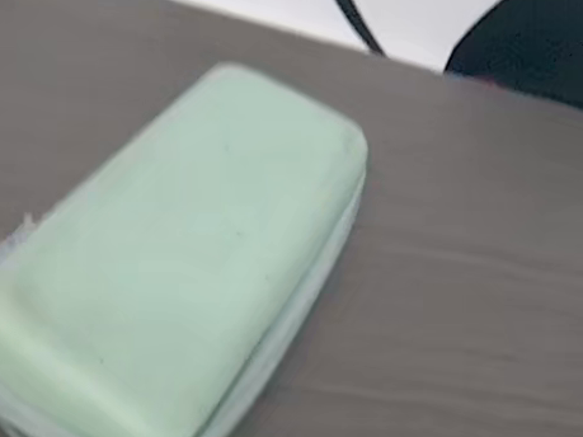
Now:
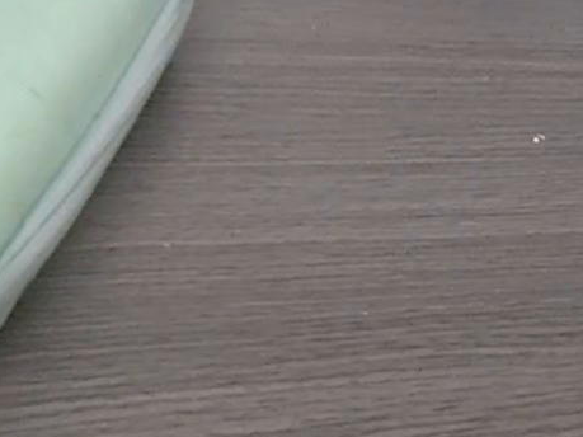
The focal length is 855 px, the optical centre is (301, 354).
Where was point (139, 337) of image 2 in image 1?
out of view
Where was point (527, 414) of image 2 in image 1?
out of view
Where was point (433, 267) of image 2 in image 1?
out of view
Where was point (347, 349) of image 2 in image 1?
out of view
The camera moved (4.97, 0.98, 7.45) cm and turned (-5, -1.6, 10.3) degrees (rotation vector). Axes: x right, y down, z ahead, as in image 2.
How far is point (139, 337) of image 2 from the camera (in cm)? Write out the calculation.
In image 1: out of view, so can't triangulate
Estimated depth ≈ 19.7 cm
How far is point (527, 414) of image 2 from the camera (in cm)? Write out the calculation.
In image 1: out of view, so can't triangulate
Estimated depth ≈ 20.7 cm
